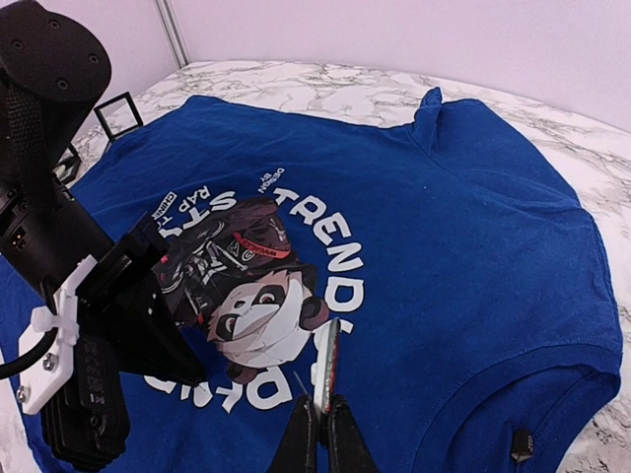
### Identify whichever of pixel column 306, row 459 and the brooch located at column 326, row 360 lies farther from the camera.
Comparing the brooch located at column 326, row 360 and pixel column 306, row 459, the more distant object is the brooch located at column 326, row 360.

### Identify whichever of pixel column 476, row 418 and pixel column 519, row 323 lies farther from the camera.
Comparing pixel column 519, row 323 and pixel column 476, row 418, the more distant object is pixel column 519, row 323.

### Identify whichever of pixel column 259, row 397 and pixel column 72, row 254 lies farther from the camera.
Comparing pixel column 72, row 254 and pixel column 259, row 397, the more distant object is pixel column 259, row 397.

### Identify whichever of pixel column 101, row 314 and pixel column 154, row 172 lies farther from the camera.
Comparing pixel column 154, row 172 and pixel column 101, row 314, the more distant object is pixel column 154, row 172.

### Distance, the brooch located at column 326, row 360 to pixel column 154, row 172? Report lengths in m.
The estimated distance from pixel column 154, row 172 to the brooch located at column 326, row 360 is 0.386 m.

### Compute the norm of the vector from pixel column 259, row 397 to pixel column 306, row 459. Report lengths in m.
The segment joining pixel column 259, row 397 and pixel column 306, row 459 has a length of 0.143 m.

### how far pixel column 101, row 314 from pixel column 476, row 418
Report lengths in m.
Pixel column 101, row 314 and pixel column 476, row 418 are 0.211 m apart.

